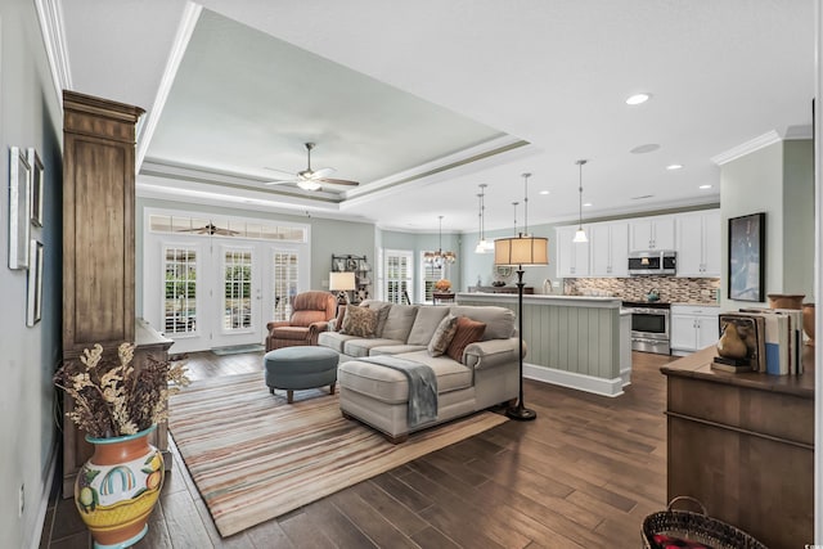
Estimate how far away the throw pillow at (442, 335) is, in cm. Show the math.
Edges: (453, 315), (432, 356)
Real span ≈ 43.9 cm
Apparent span = √((453 − 432)² + (356 − 315)²) = 46 px
Focal length ≈ 390 px
Depth = focal length × real span ÷ apparent span = 390 × 43.9 ÷ 46 = 372.2 cm
